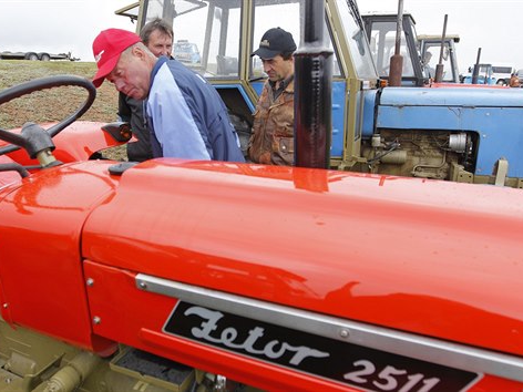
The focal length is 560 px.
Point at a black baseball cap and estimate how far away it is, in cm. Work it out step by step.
Pixel: (275, 43)
Edge pixels: (252, 53), (291, 37)
Size in the image = √((291 - 252)² + (53 - 37)²) = 42 px
Actual size ≈ 24.1 cm
Depth = focal length × actual size / size in the image = 560 × 24.1 / 42 = 321.3 cm
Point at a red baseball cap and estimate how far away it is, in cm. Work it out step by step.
Pixel: (111, 50)
Edge pixels: (92, 82), (123, 30)
Size in the image = √((123 - 92)² + (82 - 30)²) = 61 px
Actual size ≈ 24.3 cm
Depth = focal length × actual size / size in the image = 560 × 24.3 / 61 = 223.1 cm
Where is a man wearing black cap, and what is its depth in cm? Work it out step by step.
Pixel: (275, 102)
Edge pixels: (272, 163), (279, 28)
Size in the image = √((279 - 272)² + (163 - 28)²) = 135 px
Actual size ≈ 78.5 cm
Depth = focal length × actual size / size in the image = 560 × 78.5 / 135 = 325.6 cm
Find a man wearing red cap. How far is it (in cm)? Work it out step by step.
Pixel: (167, 100)
Edge pixels: (98, 35), (243, 161)
Size in the image = √((243 - 98)² + (161 - 35)²) = 192 px
Actual size ≈ 77.4 cm
Depth = focal length × actual size / size in the image = 560 × 77.4 / 192 = 225.8 cm
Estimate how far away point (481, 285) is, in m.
1.294
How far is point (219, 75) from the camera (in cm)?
414.4
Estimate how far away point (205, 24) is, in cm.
410.7
